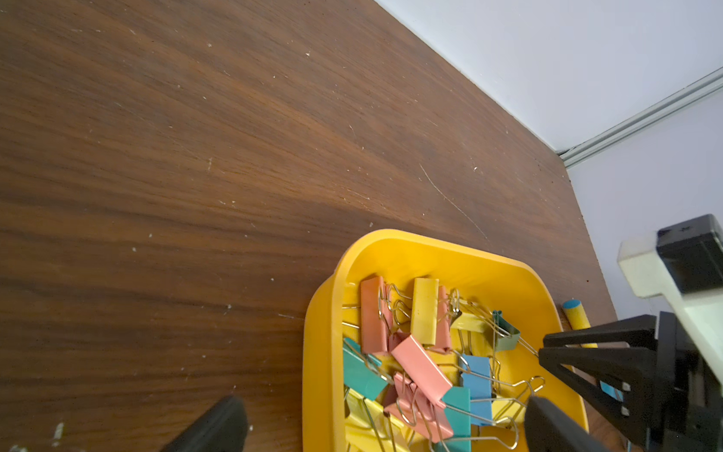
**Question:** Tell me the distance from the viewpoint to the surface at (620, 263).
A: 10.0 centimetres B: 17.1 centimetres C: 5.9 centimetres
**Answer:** B

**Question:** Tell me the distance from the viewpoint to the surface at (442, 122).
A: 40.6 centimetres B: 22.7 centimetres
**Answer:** A

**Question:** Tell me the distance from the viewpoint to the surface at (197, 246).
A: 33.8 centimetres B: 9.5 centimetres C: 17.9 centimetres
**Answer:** C

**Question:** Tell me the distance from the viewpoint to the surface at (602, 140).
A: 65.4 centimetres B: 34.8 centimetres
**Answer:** A

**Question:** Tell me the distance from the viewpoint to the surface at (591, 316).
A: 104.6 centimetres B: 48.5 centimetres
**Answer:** B

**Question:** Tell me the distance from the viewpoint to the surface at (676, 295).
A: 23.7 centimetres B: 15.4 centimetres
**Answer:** B

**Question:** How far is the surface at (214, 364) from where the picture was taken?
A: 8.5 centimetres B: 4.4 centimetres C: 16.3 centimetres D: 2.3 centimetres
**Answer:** C

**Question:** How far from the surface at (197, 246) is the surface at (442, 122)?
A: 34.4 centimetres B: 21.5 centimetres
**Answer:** A

